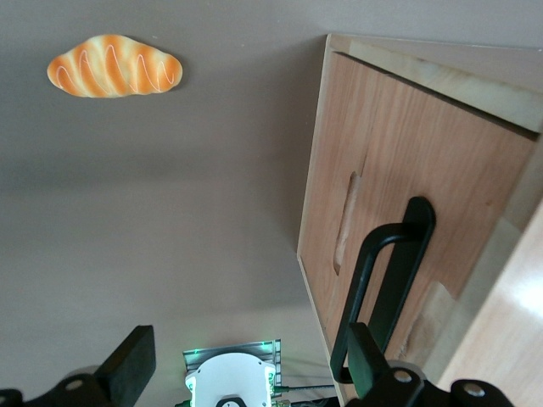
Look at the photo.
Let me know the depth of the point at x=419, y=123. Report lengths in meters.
Its depth is about 0.212 m.
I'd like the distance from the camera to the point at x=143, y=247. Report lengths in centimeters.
Approximately 50.6 cm.
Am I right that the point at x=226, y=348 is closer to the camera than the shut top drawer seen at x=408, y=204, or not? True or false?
false
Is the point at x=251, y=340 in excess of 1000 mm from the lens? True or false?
false
